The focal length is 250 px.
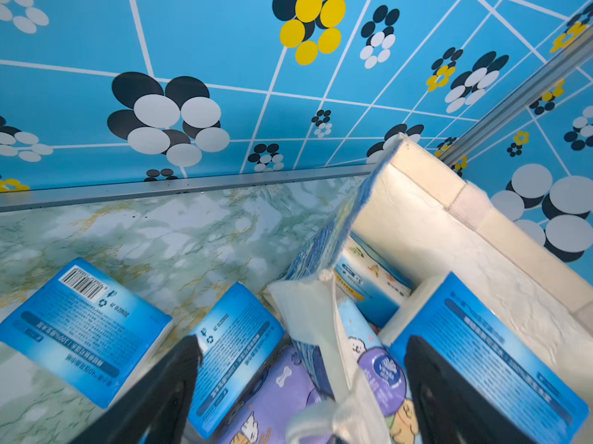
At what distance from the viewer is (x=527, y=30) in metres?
0.42

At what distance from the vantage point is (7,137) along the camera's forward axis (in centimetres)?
29.8

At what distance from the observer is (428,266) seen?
0.29 m

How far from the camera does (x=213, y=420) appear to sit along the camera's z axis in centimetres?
27.5

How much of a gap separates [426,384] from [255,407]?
11.34 inches

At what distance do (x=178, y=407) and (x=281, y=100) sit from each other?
0.38 meters

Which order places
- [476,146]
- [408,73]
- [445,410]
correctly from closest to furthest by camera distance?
[445,410] → [408,73] → [476,146]

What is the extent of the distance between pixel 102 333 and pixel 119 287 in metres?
0.05

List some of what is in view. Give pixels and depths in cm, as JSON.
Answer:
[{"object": "cream loop handle", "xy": [340, 346], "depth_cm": 17.1}]

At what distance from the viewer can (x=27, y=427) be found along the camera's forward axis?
27.7cm

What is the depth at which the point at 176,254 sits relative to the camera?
390 mm

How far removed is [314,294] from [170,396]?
127 millimetres

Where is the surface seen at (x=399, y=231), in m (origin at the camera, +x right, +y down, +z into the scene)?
(0.113, 0.008, 0.273)

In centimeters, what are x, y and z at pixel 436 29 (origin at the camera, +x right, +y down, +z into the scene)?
(21.2, -27.4, 36.0)

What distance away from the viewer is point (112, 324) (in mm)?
278

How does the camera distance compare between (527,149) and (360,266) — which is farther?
(527,149)

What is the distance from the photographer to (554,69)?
506mm

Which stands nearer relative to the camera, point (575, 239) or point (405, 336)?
point (405, 336)
